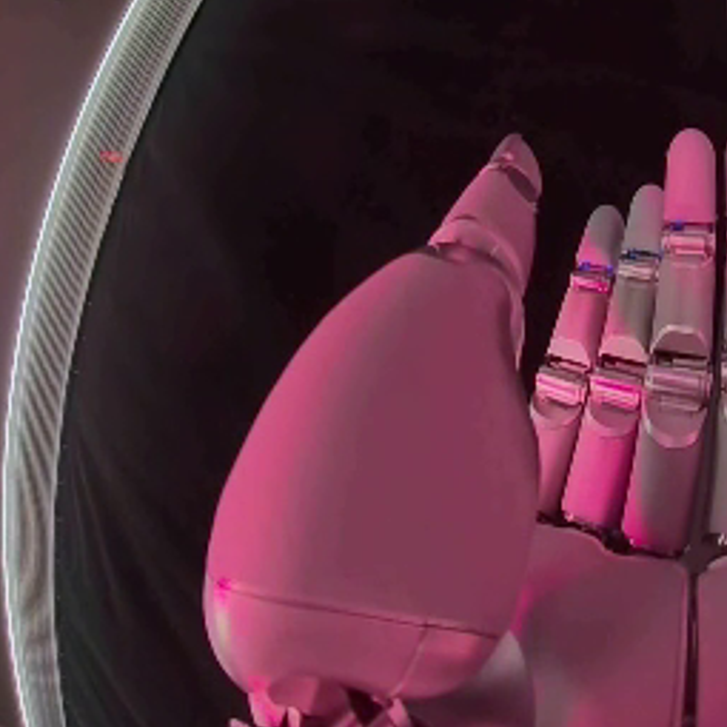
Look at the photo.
The camera sees point (x=263, y=266) at a depth of 745 mm.
The depth of point (x=195, y=431) is 803 mm.
The estimated depth of point (x=420, y=38) from the camera is 628 mm.
The range from the camera to point (x=235, y=423) is 749 mm.
The camera is separated from point (x=252, y=272) by 758 mm.
